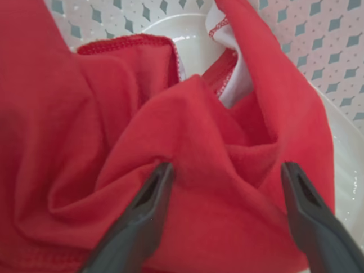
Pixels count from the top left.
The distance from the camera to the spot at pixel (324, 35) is 13 centimeters.
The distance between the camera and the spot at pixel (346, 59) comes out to 13 centimeters.
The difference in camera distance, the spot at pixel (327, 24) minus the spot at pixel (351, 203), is -2 centimeters.
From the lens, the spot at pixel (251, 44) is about 13 centimeters away.
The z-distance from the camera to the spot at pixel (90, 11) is 13 centimeters.
